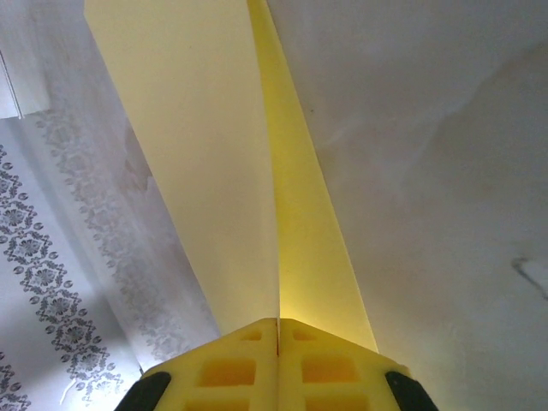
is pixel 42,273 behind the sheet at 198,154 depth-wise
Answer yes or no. yes
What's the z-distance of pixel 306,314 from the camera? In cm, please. 9.8 centimeters
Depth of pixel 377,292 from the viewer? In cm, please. 7.3 centimeters
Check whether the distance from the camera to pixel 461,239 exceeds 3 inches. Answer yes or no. no
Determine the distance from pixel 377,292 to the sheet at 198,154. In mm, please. 68 millimeters
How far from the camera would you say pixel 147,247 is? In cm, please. 21.4 centimeters
